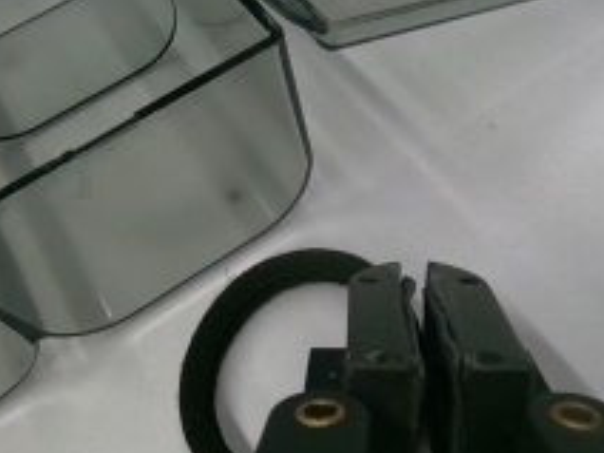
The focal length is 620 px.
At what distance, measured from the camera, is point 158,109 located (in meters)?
0.09

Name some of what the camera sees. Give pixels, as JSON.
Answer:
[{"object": "flat black ring", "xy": [237, 340]}]

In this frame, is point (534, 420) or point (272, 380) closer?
point (534, 420)

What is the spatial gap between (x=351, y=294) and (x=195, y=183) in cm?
3.8

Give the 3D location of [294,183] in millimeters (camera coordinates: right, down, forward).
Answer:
(-1, -8, 125)

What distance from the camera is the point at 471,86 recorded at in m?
0.14

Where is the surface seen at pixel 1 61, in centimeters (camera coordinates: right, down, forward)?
(-7.8, -4.3, 17.1)

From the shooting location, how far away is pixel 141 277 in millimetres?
120

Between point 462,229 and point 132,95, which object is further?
point 132,95

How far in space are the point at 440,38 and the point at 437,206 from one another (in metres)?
0.05

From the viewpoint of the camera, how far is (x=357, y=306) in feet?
0.27

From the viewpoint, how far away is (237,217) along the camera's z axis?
0.12 metres

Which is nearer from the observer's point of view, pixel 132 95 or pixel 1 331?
pixel 1 331

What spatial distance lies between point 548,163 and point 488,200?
1.6cm

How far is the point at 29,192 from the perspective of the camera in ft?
0.30

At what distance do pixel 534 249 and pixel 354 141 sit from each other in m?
0.05

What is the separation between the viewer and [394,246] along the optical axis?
0.12 metres

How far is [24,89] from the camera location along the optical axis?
6.49 inches
